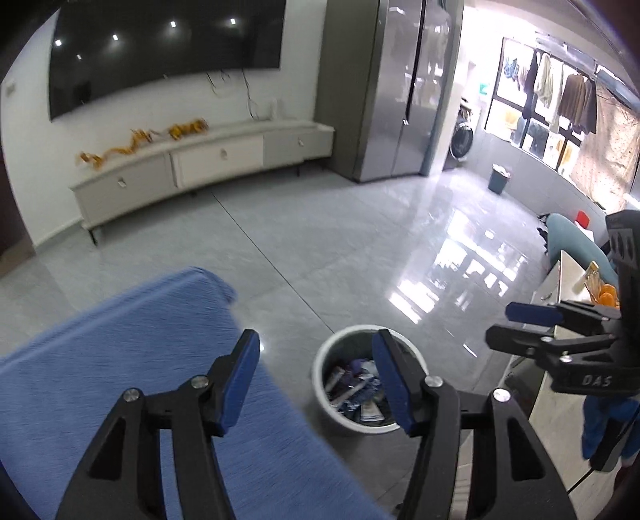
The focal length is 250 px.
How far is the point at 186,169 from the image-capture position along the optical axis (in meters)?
1.198

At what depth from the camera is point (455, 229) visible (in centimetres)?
150.2

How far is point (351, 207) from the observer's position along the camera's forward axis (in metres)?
1.504

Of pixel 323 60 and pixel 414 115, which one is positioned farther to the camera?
pixel 414 115

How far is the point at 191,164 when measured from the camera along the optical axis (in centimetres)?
120.4

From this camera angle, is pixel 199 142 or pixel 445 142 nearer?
pixel 199 142

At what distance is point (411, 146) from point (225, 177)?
1.544m

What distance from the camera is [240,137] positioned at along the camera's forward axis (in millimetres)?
1290

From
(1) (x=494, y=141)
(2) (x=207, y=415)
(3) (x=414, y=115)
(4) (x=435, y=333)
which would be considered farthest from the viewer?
(1) (x=494, y=141)

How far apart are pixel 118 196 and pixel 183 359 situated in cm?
130.0

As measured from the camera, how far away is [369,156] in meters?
1.619

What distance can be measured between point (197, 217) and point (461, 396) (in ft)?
4.739

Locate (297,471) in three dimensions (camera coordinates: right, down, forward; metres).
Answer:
(-0.018, 0.184, 0.169)

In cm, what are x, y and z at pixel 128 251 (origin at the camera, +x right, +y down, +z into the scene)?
(-98.2, -9.5, 100.6)

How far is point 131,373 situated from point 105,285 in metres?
0.988

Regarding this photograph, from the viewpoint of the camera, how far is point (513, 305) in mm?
176

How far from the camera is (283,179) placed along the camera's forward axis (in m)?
1.710
